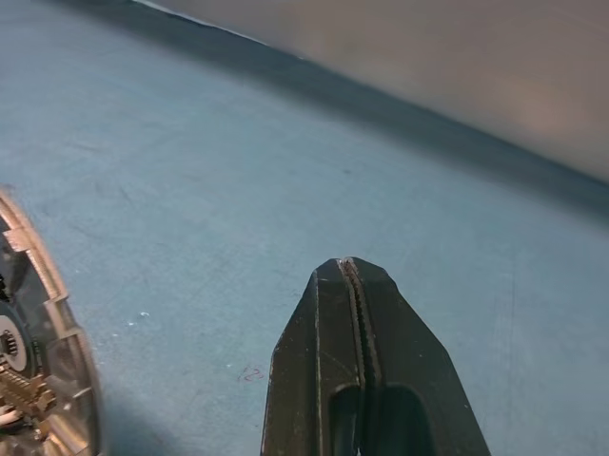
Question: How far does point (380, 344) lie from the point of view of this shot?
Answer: 6.7 cm

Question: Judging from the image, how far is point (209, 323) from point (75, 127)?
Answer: 23.2 cm

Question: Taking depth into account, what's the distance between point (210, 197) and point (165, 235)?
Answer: 5.6 cm

